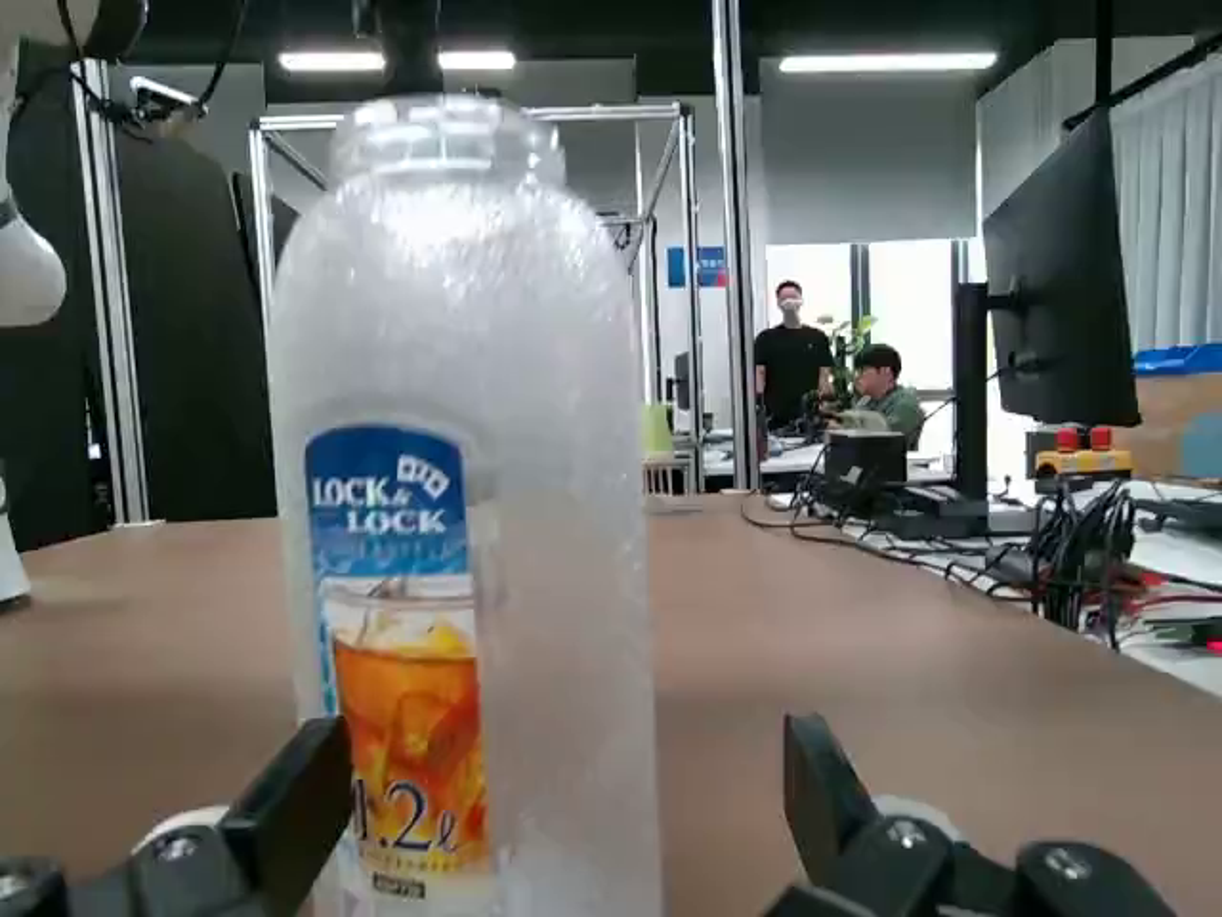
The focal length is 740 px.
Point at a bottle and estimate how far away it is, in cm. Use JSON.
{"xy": [451, 333], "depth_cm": 14.7}
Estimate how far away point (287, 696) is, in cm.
46.3
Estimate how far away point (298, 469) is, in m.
0.156
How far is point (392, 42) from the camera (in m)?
0.177
